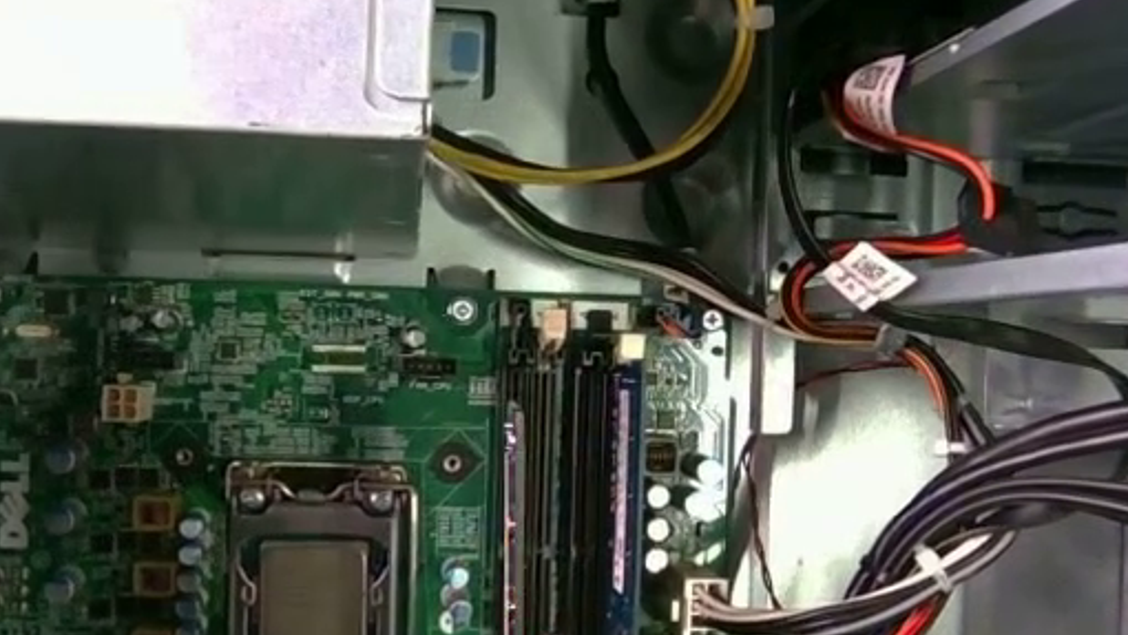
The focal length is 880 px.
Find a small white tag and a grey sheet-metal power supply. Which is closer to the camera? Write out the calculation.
Small white tag: pixel (857, 277), depth ~ 18.8 cm
Grey sheet-metal power supply: pixel (96, 29), depth ~ 10.5 cm
Compare the depths: 10.5 < 18.8
Closer to the camera: grey sheet-metal power supply
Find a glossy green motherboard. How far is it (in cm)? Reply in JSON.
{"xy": [96, 383], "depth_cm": 24.3}
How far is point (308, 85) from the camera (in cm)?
10.8
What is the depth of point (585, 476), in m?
0.246
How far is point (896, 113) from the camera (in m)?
0.199
